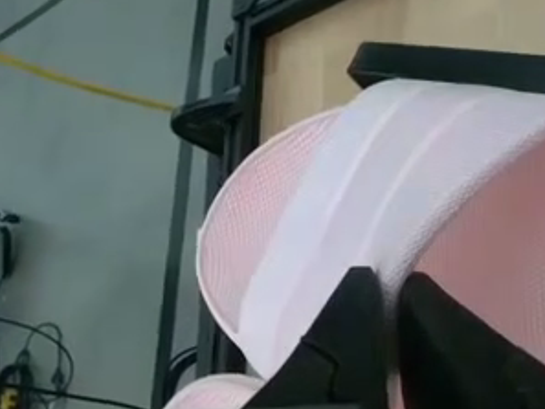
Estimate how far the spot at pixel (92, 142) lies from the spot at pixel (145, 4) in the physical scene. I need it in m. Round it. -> 0.6 metres
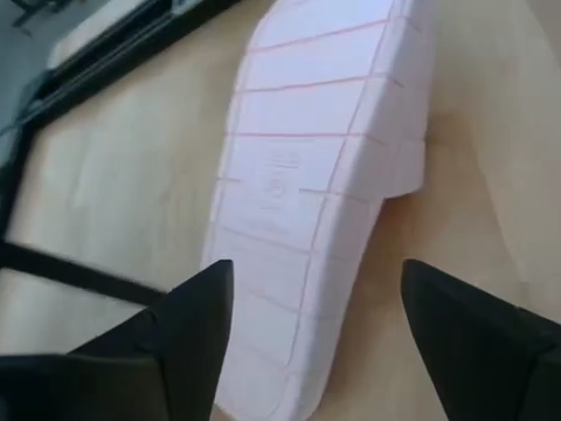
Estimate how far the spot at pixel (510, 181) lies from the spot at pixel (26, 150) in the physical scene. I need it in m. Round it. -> 0.6 metres
